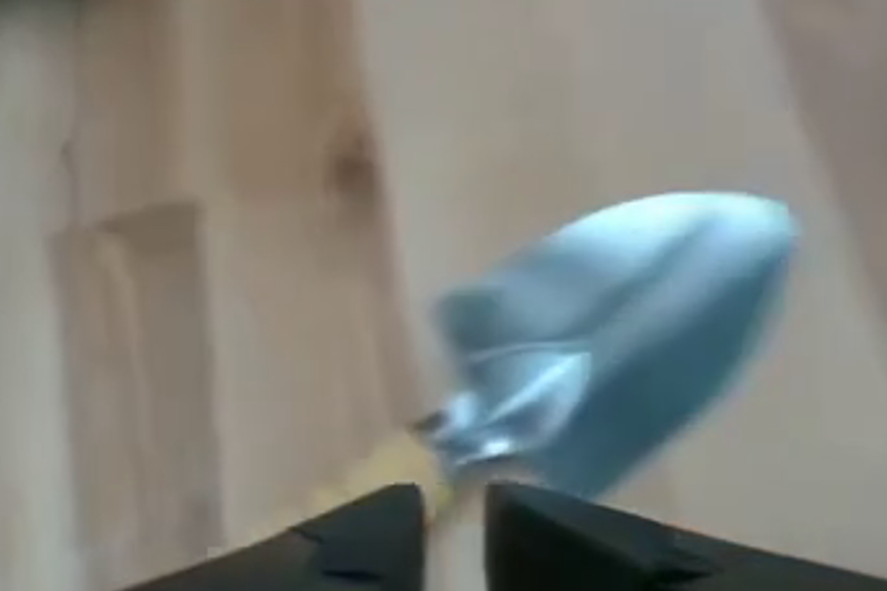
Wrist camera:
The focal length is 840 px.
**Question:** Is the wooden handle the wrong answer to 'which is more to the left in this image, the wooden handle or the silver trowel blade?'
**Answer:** No

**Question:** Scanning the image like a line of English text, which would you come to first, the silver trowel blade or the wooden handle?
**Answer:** The wooden handle

